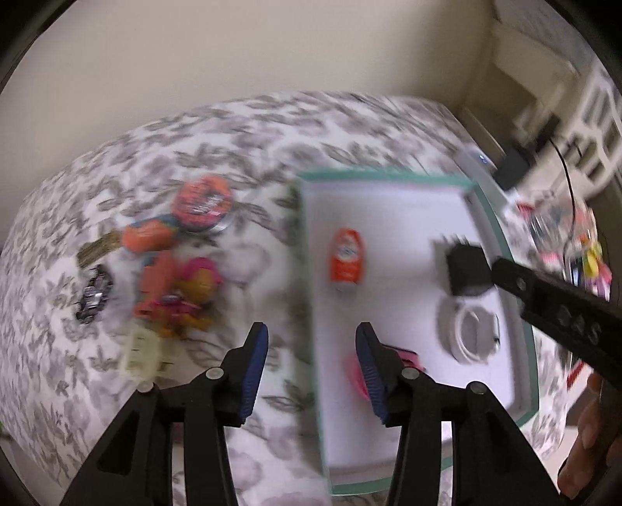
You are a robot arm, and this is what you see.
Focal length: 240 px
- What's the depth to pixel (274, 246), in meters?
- 0.232 m, roughly.
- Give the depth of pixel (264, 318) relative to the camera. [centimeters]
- 20.3 cm.
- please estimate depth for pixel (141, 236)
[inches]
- Its depth is about 8.3 in.
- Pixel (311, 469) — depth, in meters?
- Somewhere near 0.148 m.
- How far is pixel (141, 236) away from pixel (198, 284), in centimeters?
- My estimate is 11.0 cm.
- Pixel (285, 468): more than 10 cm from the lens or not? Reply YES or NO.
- YES
